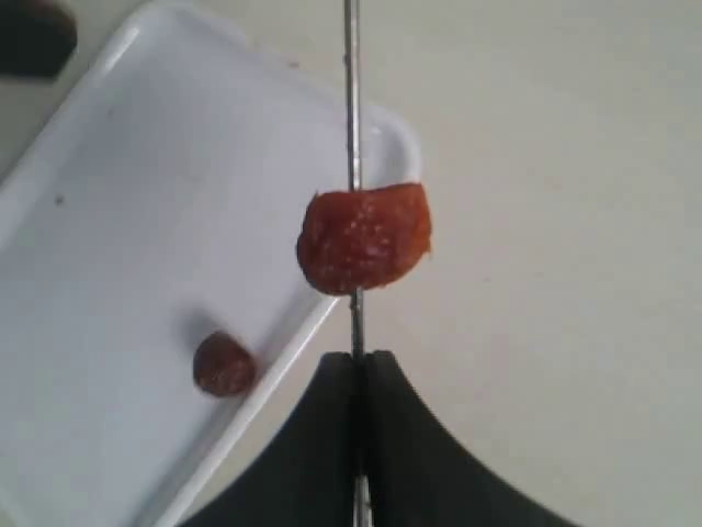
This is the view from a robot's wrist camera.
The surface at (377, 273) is 5.1 inches above the table.
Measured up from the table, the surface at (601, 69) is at 0.0 inches.
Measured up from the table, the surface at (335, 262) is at 5.2 inches.
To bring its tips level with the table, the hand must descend 4.3 inches.
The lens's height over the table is 9.1 inches.
